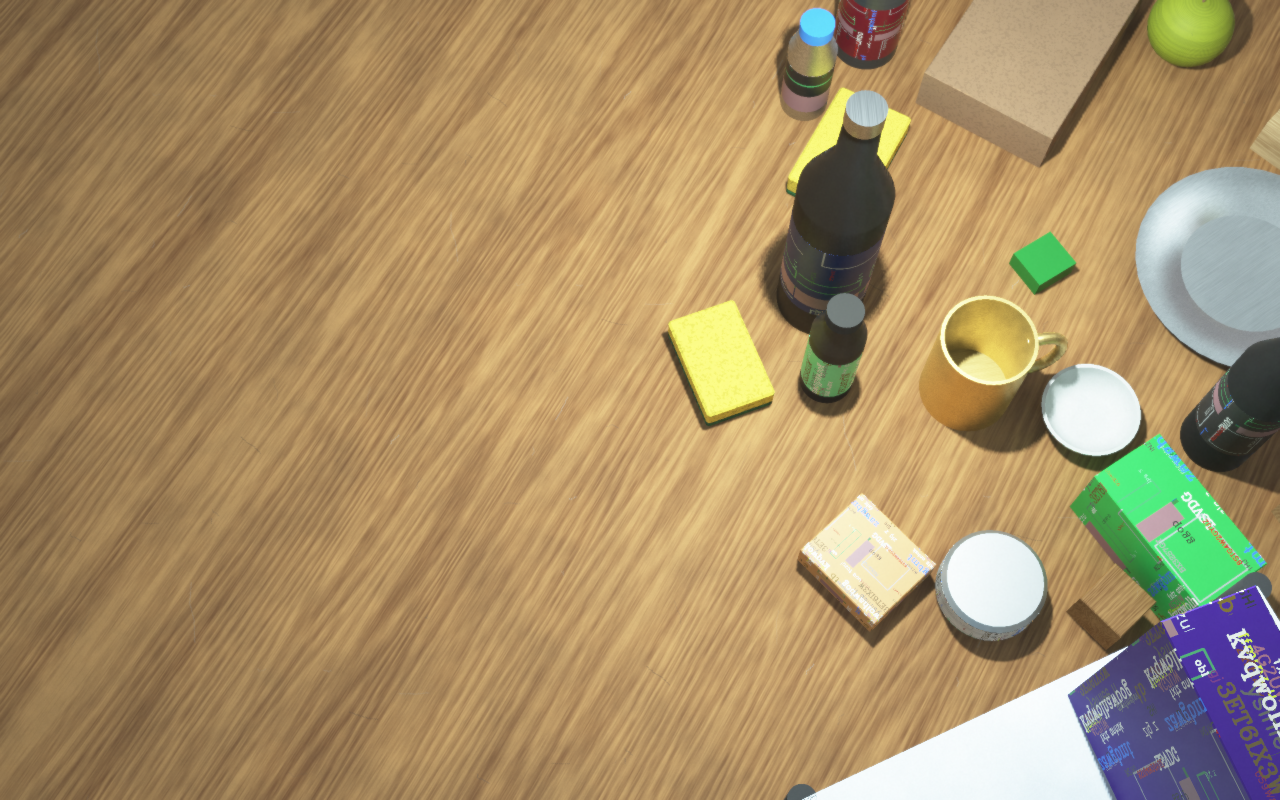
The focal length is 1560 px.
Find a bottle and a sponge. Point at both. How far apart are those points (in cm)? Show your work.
Bottle: at (834, 349), depth ~ 124.3 cm
Sponge: at (720, 363), depth ~ 132.3 cm
Difference in the image plane ~ 8.7 cm
Depth difference = 132.3 - 124.3 = 8.0 cm
Straight-line distance = sqrt(difference in the image plane**2 + depth difference**2) = sqrt(8.7**2 + 8.0**2) = 11.8 cm
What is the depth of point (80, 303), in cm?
136.9
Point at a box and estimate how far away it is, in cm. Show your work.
Pixel: (1165, 529)
Opposite edges: (1120, 567), (1210, 496)
Span in pixels = sqrt((1210 - 1120)**2 + (567 - 496)**2) = 115 px
Actual span ~ 9.3 cm
Distance from the camera = focal length * actual span / span in pixels = 1560 * 9.3 / 115 = 126.2 cm
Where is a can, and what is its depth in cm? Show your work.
Pixel: (991, 585)
Opposite edges: (952, 624), (1029, 546)
Span in pixels = sqrt((1029 - 952)**2 + (624 - 546)**2) = 110 px
Actual span ~ 9.0 cm
Distance from the camera = focal length * actual span / span in pixels = 1560 * 9.0 / 110 = 127.6 cm
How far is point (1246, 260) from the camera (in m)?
1.387
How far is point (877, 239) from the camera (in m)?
1.221
